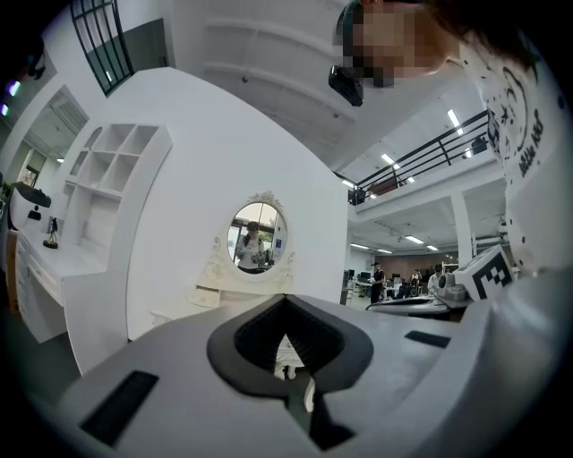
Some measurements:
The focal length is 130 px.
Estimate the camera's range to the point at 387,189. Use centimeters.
299.2 cm
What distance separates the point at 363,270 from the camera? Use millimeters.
5701 mm
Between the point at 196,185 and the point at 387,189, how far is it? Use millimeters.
4006 mm
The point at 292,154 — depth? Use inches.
51.2 in
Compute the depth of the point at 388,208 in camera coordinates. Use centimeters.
275.7 cm
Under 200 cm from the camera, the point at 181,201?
Yes
